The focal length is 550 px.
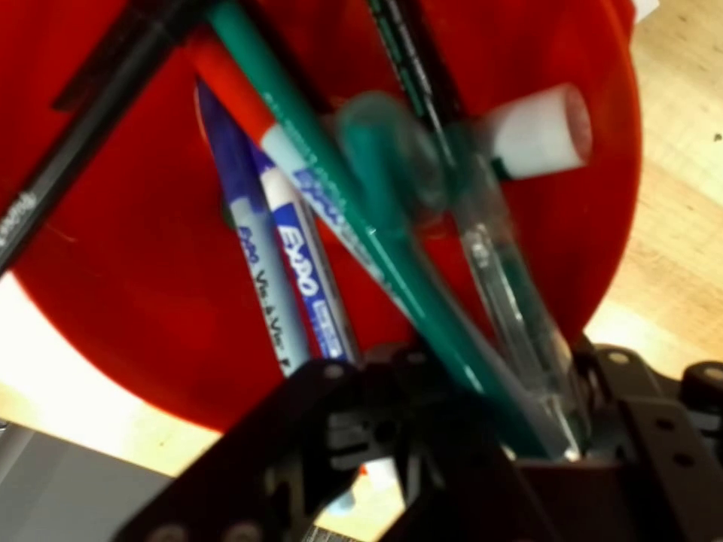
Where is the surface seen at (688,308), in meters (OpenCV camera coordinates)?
(0.134, 0.015, 0.221)

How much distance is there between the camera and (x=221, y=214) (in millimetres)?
180

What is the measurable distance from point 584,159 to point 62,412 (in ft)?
0.865

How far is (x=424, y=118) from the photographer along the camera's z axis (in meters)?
0.119

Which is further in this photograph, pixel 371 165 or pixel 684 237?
pixel 684 237

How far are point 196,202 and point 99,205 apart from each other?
3.4cm

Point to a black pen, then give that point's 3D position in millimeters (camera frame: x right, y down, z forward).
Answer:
[47, 181], at (-60, -17, 109)

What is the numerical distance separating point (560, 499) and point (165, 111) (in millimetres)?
139

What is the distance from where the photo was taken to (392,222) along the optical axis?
113 millimetres

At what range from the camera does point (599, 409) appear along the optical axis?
12.3cm

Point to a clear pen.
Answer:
(507, 279)

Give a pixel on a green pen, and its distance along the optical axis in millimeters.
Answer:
(431, 309), 114 millimeters

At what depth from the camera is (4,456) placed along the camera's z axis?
1.017 m

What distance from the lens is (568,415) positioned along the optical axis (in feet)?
0.392

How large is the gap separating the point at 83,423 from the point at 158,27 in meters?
0.232

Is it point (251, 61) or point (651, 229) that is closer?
point (251, 61)

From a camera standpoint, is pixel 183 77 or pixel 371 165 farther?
pixel 183 77

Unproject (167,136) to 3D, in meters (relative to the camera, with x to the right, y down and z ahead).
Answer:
(-0.056, -0.039, 0.162)

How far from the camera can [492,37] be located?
0.152 metres

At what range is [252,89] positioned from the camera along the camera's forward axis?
11.7cm
